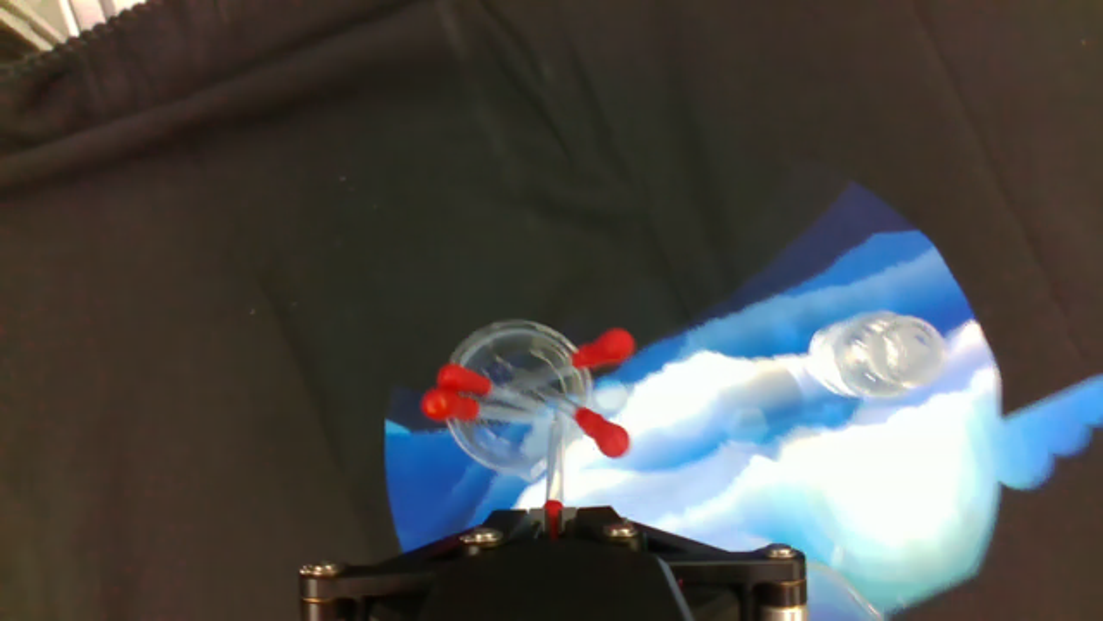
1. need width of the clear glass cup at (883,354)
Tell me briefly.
roughly 4.4 centimetres
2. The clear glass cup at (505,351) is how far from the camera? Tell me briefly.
Close to 38.6 centimetres.
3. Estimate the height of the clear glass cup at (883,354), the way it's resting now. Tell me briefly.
Its top is 6.8 centimetres up.
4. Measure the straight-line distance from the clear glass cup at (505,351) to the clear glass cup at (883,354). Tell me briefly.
Somewhere around 19.8 centimetres.
